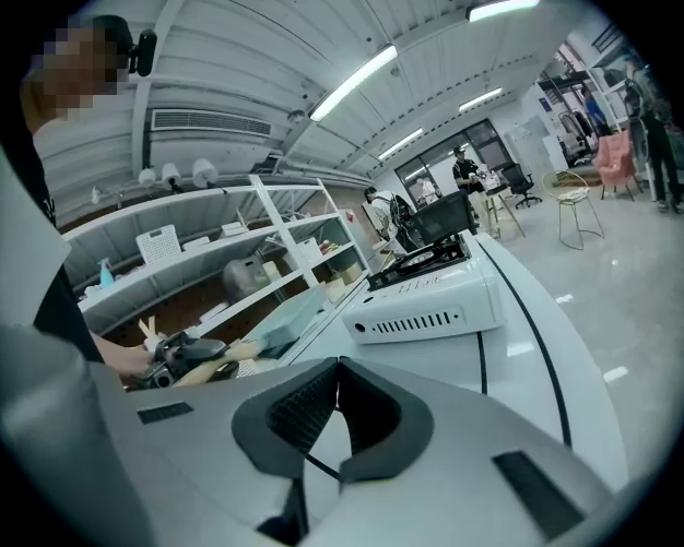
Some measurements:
Query: what depth is the spot at pixel 370,273 at
Result: 217.5 cm.
Query: Let me know the depth of the stove at 427,302.
Result: 20.8 cm.
Query: Estimate how far from the lens the spot at pixel 318,352 is.
Result: 39.7 cm.
Query: Answer this for the image: the spot at pixel 203,367 closer to the camera than the spot at pixel 338,382?
Result: No.
Query: Work out how far the spot at pixel 193,277 is from the camera's viewpoint.
Result: 107.4 cm.
